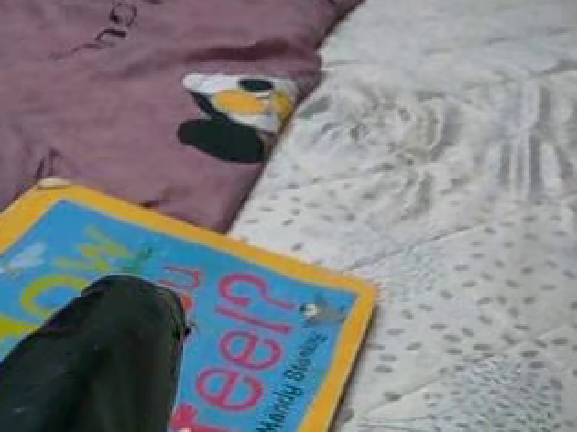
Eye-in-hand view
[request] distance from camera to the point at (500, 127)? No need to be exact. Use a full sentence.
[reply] The camera is separated from the point at (500, 127) by 24 in.
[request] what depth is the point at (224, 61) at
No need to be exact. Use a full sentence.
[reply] In camera coordinates, the point at (224, 61) has a depth of 24 in.
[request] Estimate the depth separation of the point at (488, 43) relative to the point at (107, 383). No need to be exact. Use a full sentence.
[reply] The depth offset of the point at (488, 43) relative to the point at (107, 383) is 28 in.
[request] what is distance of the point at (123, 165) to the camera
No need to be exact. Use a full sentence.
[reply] From where the picture was taken, the point at (123, 165) is about 18 in away.
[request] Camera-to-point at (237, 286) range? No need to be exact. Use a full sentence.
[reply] The z-distance from the camera to the point at (237, 286) is 15 in.
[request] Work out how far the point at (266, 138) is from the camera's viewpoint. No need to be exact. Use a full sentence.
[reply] The range from the camera to the point at (266, 138) is 21 in.
